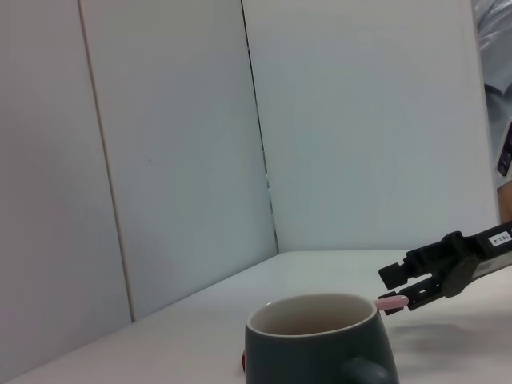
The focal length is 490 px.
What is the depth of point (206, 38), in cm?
82.9
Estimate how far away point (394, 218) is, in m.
0.82
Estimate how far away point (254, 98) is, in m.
0.94
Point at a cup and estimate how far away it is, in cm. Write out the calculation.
Position in the image: (308, 339)
Opposite edges: (246, 338), (387, 338)
Size in pixels = 387 - 246 = 141 px
Physical size ~ 7.8 cm
Distance = focal length * physical size / size in pixels = 490 * 7.8 / 141 = 27.1 cm
